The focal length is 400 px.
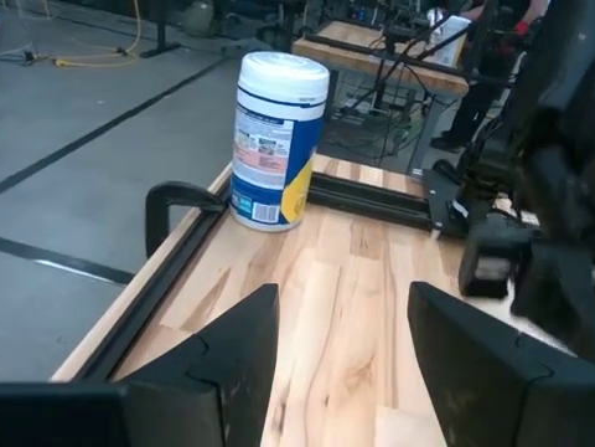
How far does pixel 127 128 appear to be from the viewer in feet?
9.07

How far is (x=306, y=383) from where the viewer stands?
1.204 ft

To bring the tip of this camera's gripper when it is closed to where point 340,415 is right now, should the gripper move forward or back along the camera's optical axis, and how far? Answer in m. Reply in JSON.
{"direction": "forward", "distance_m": 0.236}

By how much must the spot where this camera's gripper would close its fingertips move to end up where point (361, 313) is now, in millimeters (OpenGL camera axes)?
(58, -81, -342)

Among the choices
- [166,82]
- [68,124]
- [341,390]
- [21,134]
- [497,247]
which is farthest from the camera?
[166,82]

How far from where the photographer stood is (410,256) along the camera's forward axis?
1.828ft

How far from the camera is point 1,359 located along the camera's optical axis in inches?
49.65

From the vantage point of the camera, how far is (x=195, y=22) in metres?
4.44

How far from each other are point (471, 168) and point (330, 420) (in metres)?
0.39

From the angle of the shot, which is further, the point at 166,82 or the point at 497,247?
the point at 166,82

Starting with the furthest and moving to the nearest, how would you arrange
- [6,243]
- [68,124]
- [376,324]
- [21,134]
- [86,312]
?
[68,124], [21,134], [6,243], [86,312], [376,324]

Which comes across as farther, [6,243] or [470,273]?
[6,243]

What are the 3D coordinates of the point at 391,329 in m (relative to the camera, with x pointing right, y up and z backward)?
(0.103, -0.117, -0.438)

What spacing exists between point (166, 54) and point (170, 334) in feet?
15.01

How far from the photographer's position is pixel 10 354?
1.28m

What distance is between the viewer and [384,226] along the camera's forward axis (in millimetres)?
613

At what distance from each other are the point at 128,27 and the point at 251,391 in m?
5.48

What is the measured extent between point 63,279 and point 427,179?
1447 mm

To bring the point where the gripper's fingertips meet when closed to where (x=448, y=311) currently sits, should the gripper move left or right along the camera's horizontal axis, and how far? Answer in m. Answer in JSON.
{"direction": "right", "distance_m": 0.018}

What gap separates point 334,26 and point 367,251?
189.2 centimetres

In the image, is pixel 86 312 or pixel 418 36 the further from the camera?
pixel 418 36

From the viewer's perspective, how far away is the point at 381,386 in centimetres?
37.5

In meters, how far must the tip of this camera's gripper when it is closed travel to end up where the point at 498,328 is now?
0.04

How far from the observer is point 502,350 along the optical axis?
66mm

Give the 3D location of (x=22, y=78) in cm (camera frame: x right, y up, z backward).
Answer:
(-212.7, 112.0, -318.1)

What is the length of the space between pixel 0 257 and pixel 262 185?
1587mm

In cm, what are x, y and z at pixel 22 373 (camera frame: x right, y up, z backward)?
(-83.0, -45.3, -123.2)
